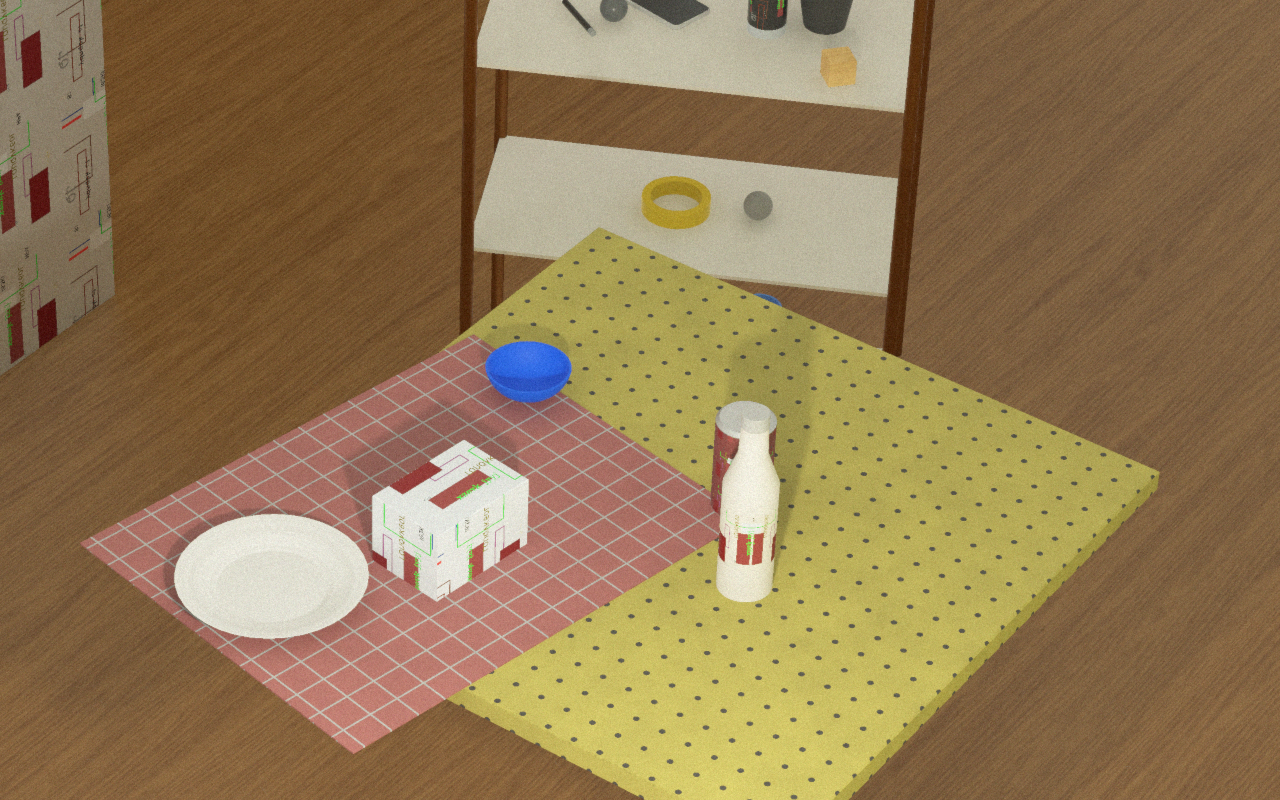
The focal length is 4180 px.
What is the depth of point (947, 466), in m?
4.620
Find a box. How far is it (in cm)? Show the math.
Pixel: (450, 520)
Edges: (380, 564), (519, 474)
Span in pixels = sqrt((519 - 380)^2 + (564 - 474)^2) = 166 px
Actual span ≈ 17.5 cm
Depth = focal length * actual span / span in pixels = 4180 * 17.5 / 166 = 440.7 cm
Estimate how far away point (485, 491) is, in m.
4.408
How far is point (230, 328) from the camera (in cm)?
632.3
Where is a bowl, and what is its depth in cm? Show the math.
Pixel: (528, 371)
Edges: (486, 372), (570, 372)
Span in pixels = 570 - 486 = 84 px
Actual span ≈ 9.4 cm
Depth = focal length * actual span / span in pixels = 4180 * 9.4 / 84 = 467.8 cm
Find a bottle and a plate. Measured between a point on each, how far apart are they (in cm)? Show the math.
Bottle: at (749, 513), depth ≈ 434.9 cm
Plate: at (271, 576), depth ≈ 441.7 cm
Gap across the image ≈ 50.8 cm
Depth gap = 441.7 - 434.9 = 6.8 cm
Straight-line distance = sqrt(gap across the image^2 + depth gap^2) = sqrt(50.8^2 + 6.8^2) = 51.3 cm
